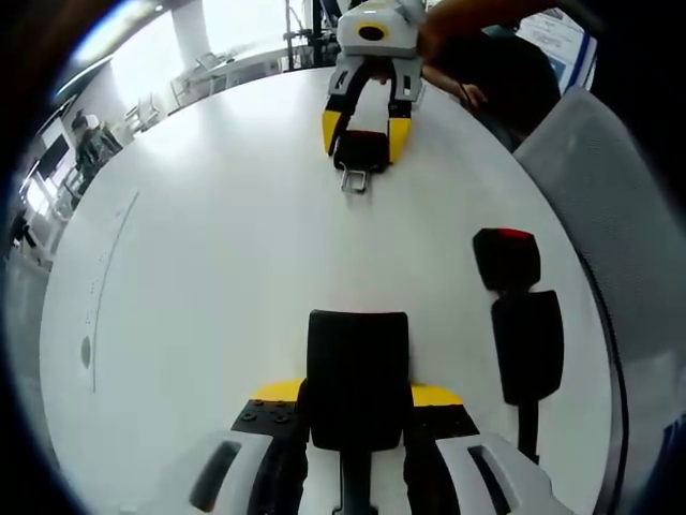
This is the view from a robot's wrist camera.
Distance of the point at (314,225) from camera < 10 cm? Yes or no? no
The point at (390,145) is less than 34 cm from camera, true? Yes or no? yes
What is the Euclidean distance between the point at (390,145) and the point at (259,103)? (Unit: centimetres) 29.1
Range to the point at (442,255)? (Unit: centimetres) 16.0
